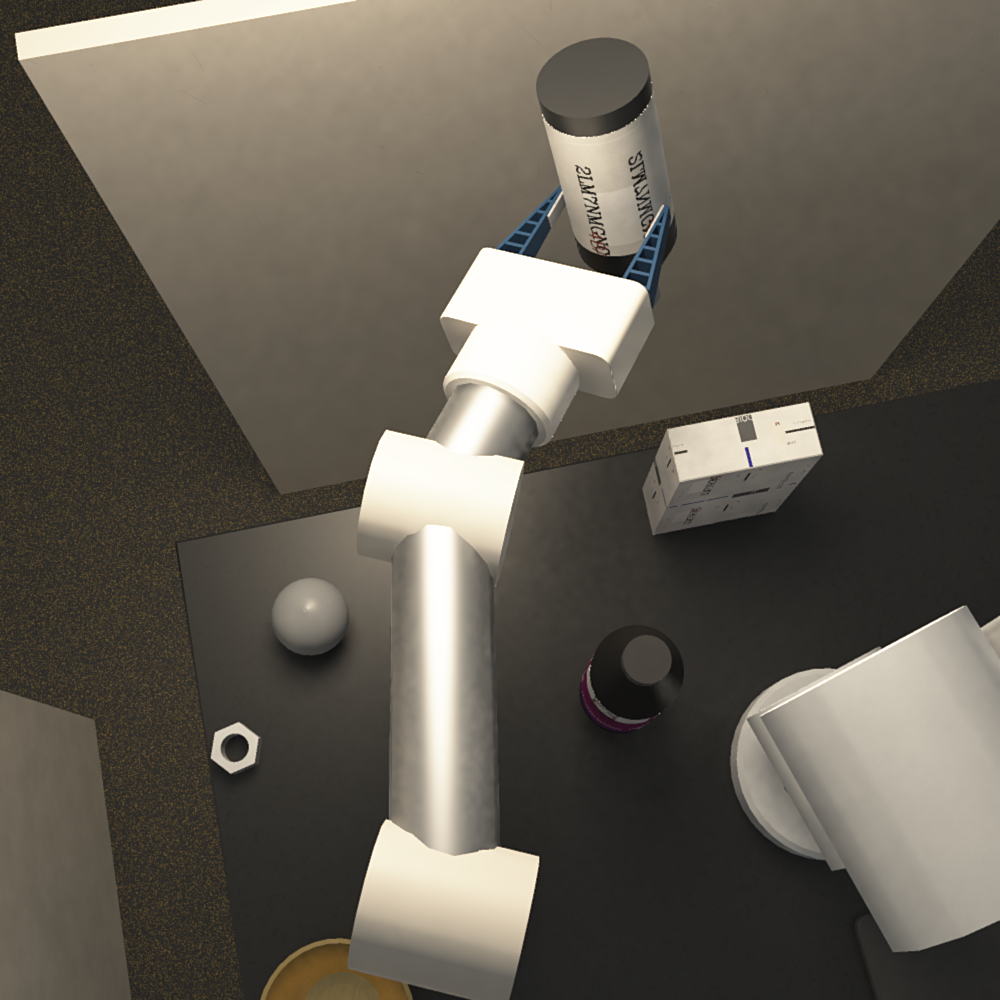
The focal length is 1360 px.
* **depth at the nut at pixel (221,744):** 99.4 cm
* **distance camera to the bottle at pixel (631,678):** 84.0 cm
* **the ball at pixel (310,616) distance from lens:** 97.6 cm
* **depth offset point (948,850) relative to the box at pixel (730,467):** -35.6 cm
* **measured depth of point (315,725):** 101.3 cm
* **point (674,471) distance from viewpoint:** 90.8 cm
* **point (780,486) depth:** 97.1 cm
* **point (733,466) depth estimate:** 89.9 cm
